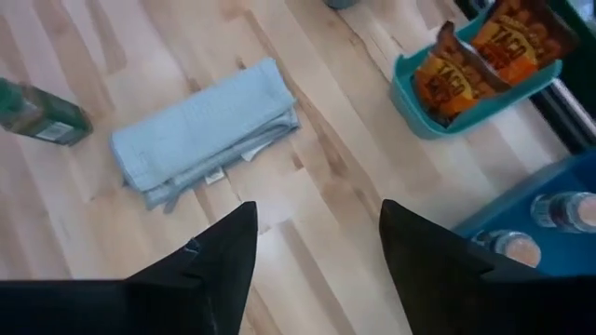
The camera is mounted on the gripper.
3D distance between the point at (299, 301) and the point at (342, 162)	167 millimetres.
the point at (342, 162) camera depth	363 millimetres.
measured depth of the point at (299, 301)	343 millimetres.
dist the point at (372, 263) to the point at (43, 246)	402 millimetres.
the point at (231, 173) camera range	370 millimetres.
